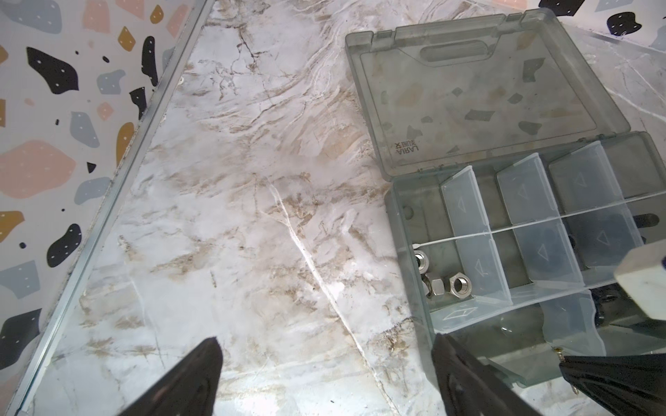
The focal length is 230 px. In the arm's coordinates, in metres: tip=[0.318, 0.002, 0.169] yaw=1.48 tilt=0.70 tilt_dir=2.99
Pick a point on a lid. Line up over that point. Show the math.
Lid: pixel (475, 88)
Going straight down, the gripper lands at: (318, 306)
Offset right in the picture ~ 0.210 m
Offset up in the picture ~ 0.256 m
Picture right, in the arm's axes = (cos(yaw), sin(yaw)) = (cos(1.48), sin(1.48)) = (0.091, 0.996)
Picture up, in the arm's axes = (-sin(yaw), cos(yaw)) = (-0.996, 0.091)
Move = offset right * picture right + offset up * picture up = 0.210 * (0.091, 0.996) + 0.256 * (-0.996, 0.091) = (-0.236, 0.232) m
Target = tip + move = (0.318, 0.002) + (-0.236, 0.232) = (0.082, 0.234) m
Length of the move = sqrt((-0.236)**2 + 0.232**2) = 0.331 m
Lined up before moving (within 0.02 m)? 0.331 >= 0.02, so no
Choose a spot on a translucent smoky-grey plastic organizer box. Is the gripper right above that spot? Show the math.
Translucent smoky-grey plastic organizer box: pixel (521, 174)
Going straight down, the gripper lands at: (318, 306)
Offset right in the picture ~ 0.218 m
Offset up in the picture ~ 0.127 m
Picture right, in the arm's axes = (cos(yaw), sin(yaw)) = (cos(1.48), sin(1.48)) = (0.091, 0.996)
Picture up, in the arm's axes = (-sin(yaw), cos(yaw)) = (-0.996, 0.091)
Move = offset right * picture right + offset up * picture up = 0.218 * (0.091, 0.996) + 0.127 * (-0.996, 0.091) = (-0.107, 0.229) m
Target = tip + move = (0.318, 0.002) + (-0.107, 0.229) = (0.211, 0.231) m
Length of the move = sqrt((-0.107)**2 + 0.229**2) = 0.253 m
Lined up (within 0.02 m)? 0.253 >= 0.02, so no
